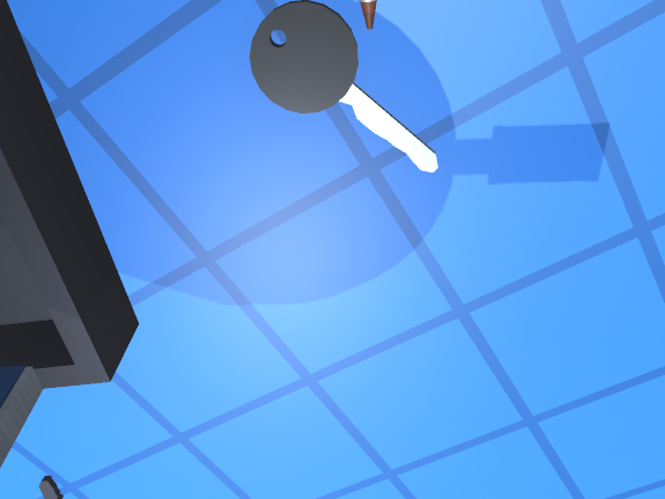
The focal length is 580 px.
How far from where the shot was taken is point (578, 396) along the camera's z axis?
0.199 m

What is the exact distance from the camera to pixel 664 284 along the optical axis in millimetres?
174

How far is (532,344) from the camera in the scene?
0.615ft

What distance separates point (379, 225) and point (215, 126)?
0.053 m

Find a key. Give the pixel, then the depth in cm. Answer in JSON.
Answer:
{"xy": [323, 72], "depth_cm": 14.1}

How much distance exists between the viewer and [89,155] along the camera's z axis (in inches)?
6.19

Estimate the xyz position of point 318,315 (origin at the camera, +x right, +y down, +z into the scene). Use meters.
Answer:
(-0.004, 0.021, 0.183)

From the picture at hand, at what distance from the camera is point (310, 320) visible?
0.184 metres

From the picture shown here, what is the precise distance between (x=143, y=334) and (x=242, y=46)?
9.8cm

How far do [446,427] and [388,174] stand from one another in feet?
0.332

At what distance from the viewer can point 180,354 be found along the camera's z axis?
0.193 meters

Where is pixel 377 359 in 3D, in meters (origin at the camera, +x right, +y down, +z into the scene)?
(0.015, 0.036, 0.192)

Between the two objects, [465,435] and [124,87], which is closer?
[124,87]

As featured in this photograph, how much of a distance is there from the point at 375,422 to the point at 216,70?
13.1cm

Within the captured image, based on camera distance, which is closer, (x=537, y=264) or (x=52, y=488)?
(x=537, y=264)

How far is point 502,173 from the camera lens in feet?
0.515

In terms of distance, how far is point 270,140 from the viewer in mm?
154

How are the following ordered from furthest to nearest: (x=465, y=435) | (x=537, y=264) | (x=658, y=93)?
(x=465, y=435)
(x=537, y=264)
(x=658, y=93)
